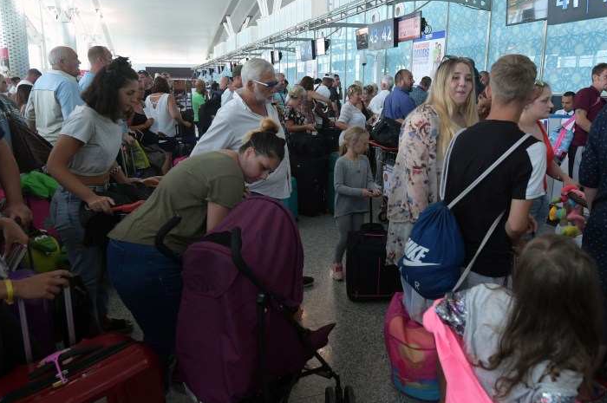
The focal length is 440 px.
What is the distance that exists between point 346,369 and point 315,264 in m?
1.63

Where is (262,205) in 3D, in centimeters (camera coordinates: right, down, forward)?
(-17, 2, 181)

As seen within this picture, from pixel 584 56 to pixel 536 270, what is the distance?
768cm

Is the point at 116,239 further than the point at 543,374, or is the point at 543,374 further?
the point at 116,239

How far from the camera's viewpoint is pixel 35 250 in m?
2.64

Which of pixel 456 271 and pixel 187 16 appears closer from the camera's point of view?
pixel 456 271

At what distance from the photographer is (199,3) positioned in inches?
1210

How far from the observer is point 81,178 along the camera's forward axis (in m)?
2.43

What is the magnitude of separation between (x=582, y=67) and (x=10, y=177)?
8.20 meters

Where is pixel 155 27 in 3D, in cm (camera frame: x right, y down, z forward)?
(-1336, -1579, 3987)

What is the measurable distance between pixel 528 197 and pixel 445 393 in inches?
34.5

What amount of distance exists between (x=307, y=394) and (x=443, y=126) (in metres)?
1.68

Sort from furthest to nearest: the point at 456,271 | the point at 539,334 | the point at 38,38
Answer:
the point at 38,38 → the point at 456,271 → the point at 539,334

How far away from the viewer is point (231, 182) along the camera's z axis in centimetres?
193

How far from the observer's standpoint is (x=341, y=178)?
3830mm

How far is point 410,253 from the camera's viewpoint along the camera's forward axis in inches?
82.1

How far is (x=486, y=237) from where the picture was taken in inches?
76.0

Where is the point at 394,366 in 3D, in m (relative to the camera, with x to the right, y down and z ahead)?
(0.49, 0.89, 2.42)

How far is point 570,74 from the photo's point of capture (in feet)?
24.6

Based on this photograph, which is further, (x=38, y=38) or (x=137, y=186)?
(x=38, y=38)

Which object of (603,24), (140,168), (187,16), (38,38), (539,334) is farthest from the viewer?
(187,16)

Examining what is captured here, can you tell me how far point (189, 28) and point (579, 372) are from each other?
4391 centimetres

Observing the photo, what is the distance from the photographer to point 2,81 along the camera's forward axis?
21.2ft
